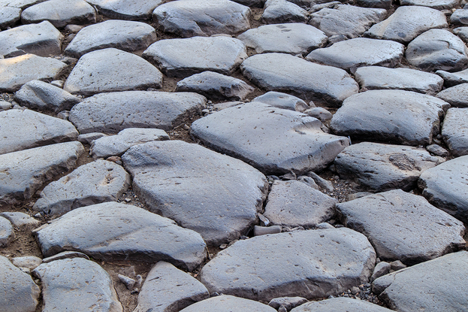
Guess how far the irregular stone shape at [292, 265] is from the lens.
It's 229 centimeters away.
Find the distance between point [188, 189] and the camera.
Depth: 258 centimeters.
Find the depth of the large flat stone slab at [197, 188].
It's roughly 258 centimeters from the lens.
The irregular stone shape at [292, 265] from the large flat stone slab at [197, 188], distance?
They're about 51 centimeters apart.
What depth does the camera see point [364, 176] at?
About 274 centimeters.
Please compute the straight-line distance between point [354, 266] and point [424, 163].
Roughly 68 centimeters.
